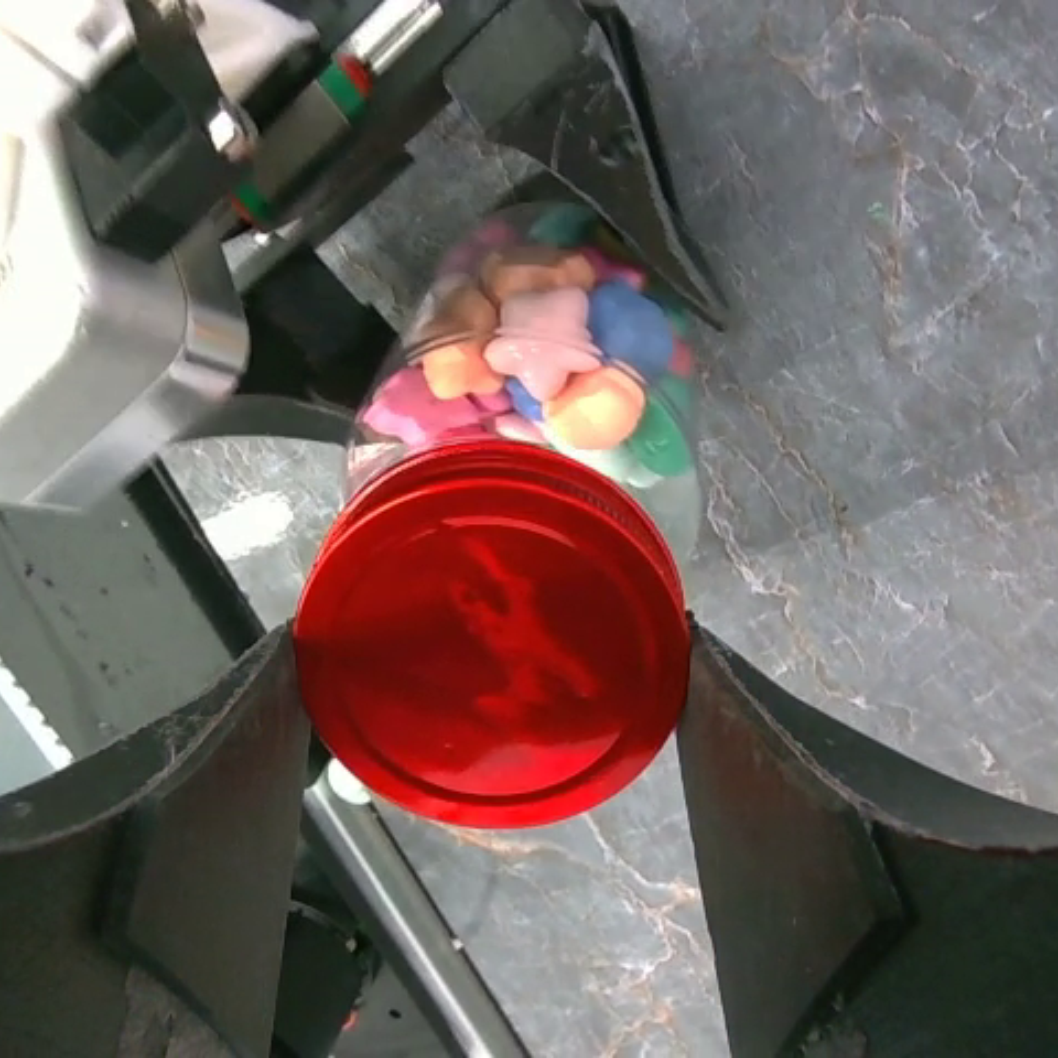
The red lid is roughly 6cm across.
